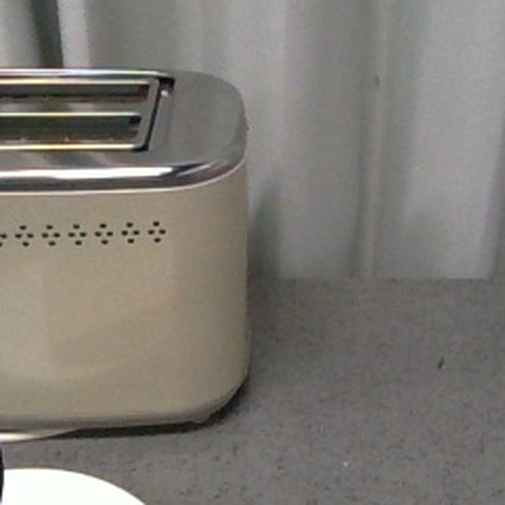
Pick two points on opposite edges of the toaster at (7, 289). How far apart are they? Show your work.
Actual size ≈ 22.2 cm
Endpoints: (7, 70), (7, 430)
Size in pixels = 430 − 70 = 360 px
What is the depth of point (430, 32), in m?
0.602
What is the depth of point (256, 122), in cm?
63.8
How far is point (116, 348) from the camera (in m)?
0.467
